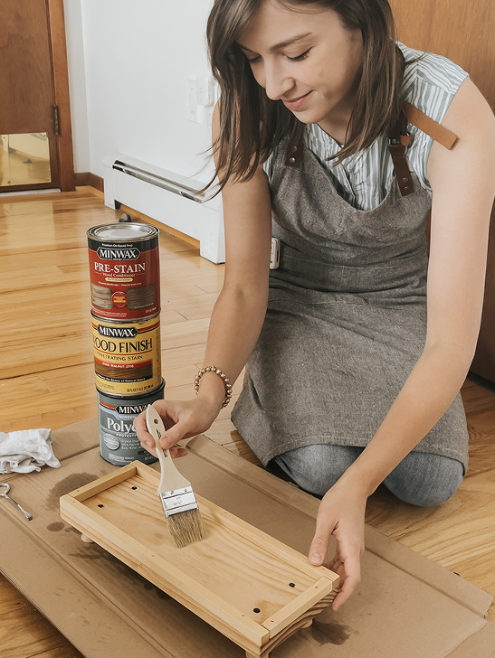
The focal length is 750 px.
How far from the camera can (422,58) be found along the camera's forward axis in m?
1.03

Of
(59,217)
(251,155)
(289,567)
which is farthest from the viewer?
(59,217)

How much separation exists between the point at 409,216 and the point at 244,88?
0.32 m

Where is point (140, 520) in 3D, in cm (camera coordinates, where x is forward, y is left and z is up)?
(91, 13, -23)

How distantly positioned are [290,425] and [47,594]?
41 centimetres

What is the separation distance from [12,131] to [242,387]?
193 centimetres

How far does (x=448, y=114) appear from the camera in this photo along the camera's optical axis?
3.14ft

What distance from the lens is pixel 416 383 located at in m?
0.87

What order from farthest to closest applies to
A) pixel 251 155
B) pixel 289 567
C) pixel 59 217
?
pixel 59 217 > pixel 251 155 > pixel 289 567

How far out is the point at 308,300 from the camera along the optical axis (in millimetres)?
1238

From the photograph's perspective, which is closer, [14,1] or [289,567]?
[289,567]

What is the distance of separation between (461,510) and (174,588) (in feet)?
1.58

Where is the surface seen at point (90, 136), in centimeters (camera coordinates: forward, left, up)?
(308, 65, 79)

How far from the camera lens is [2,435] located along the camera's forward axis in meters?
1.17

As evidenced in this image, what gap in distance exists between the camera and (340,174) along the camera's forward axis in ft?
3.68

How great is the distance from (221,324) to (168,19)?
1581mm

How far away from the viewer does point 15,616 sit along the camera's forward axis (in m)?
0.87

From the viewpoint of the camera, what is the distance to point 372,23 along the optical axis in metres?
0.88

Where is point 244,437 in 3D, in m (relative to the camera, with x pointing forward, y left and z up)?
(1.21, 0.00, -0.17)

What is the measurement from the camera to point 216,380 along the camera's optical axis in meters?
1.04

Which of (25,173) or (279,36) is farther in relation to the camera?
(25,173)

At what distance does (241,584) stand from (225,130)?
583mm

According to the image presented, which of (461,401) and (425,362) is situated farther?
(461,401)
